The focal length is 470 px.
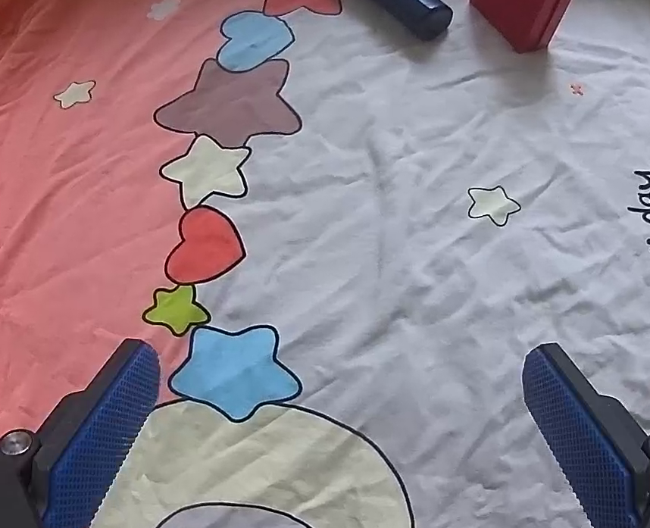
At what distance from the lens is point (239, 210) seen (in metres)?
0.273

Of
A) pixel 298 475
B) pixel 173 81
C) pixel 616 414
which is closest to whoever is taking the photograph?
pixel 616 414

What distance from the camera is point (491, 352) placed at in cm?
24.4

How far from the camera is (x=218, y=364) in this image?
0.808 ft

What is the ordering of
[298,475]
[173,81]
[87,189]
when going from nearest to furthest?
[298,475], [87,189], [173,81]

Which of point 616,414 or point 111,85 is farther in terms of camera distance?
point 111,85

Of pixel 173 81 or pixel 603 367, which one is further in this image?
pixel 173 81

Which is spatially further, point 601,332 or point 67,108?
point 67,108

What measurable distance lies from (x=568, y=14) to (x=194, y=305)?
377 millimetres

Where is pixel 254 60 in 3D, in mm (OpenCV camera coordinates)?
(-51, -142, 306)

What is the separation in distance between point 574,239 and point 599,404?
212 mm

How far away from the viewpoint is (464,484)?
0.740 feet

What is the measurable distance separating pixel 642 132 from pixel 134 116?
0.377 meters

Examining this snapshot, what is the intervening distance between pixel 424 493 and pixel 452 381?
6.4 centimetres

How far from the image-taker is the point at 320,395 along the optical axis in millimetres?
241

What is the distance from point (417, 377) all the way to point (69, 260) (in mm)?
219

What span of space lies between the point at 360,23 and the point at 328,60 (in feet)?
0.150

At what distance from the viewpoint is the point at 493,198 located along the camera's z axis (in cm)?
27.2

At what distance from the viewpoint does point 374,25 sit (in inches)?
12.42

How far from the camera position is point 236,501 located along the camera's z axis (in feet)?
0.738

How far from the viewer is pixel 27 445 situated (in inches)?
2.80

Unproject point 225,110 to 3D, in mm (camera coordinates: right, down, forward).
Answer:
(-67, -100, 294)

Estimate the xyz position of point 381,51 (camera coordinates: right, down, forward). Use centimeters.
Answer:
(4.0, -15.1, 30.7)
